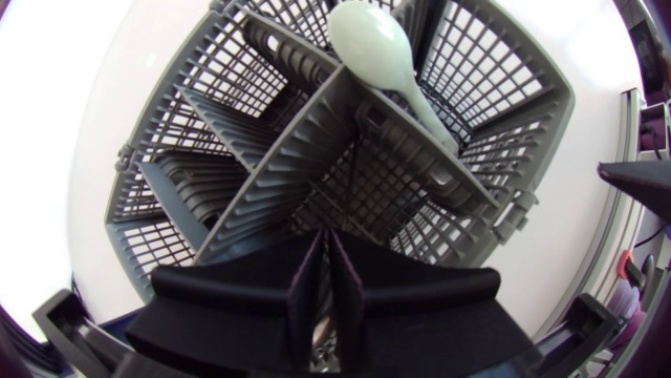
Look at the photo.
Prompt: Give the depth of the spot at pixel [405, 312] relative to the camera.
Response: about 34 mm

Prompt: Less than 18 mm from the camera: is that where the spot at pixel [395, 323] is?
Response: nope

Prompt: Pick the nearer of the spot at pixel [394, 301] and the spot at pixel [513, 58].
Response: the spot at pixel [394, 301]

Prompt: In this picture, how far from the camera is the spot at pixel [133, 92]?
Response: about 247 mm

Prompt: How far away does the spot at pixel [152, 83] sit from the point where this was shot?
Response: about 236 mm

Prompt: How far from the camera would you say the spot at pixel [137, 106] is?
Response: about 244 mm

